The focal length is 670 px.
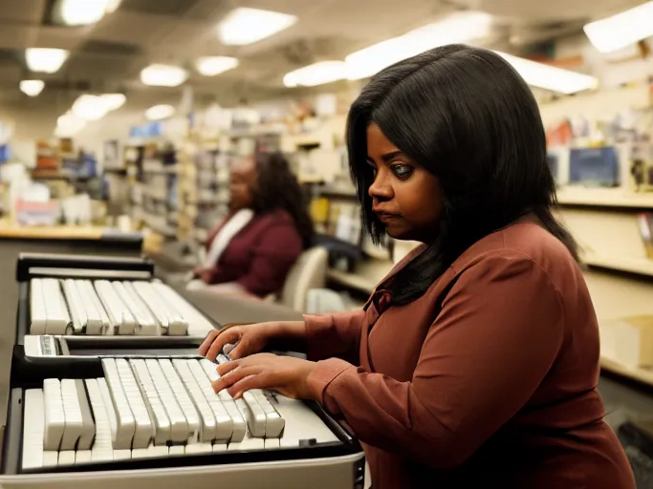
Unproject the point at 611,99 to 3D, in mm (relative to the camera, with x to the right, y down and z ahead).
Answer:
(1571, -799, 3667)

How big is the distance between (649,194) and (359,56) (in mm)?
3518

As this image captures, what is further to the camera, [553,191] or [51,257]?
[51,257]

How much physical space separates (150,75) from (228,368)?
806 cm

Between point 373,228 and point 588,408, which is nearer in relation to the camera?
point 588,408

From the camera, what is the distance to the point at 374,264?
18.3 feet

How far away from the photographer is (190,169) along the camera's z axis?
26.9 ft

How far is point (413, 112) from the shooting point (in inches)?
39.6

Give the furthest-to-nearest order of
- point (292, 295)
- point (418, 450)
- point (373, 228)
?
point (292, 295) > point (373, 228) > point (418, 450)

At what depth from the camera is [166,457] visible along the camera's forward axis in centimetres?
78

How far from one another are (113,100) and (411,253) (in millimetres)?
8079

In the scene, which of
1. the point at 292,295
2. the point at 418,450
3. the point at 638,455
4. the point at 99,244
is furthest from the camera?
the point at 292,295

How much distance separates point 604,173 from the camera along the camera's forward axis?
348cm

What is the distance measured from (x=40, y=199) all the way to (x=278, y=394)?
4629mm

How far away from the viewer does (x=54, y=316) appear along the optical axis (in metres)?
1.30

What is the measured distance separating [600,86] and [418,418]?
3.42 m

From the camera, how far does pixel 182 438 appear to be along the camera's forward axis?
809mm

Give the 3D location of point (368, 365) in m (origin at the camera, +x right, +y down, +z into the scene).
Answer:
(0.07, 0.21, 1.18)

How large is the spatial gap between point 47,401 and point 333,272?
16.0 feet

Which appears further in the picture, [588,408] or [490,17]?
[490,17]

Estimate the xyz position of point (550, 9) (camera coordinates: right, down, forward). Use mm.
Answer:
(1361, -1434, 4046)

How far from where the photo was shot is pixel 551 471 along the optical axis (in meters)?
1.02

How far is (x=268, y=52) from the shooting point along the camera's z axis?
6.98 metres
